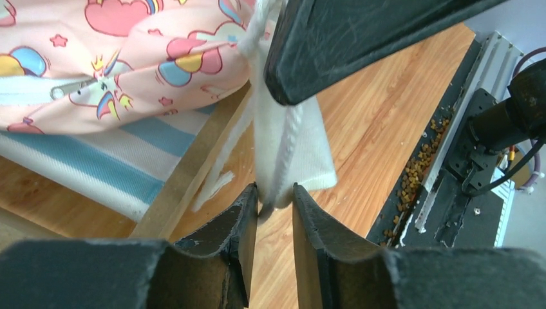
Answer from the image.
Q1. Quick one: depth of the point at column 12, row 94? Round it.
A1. That's 0.13 m.

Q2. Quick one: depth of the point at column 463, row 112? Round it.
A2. That's 0.45 m.

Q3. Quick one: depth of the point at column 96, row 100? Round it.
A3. That's 0.14 m.

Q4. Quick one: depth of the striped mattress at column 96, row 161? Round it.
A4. That's 0.16 m.

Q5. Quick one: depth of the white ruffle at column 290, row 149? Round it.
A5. That's 0.11 m.

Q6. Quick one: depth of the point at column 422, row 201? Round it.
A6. That's 0.35 m.

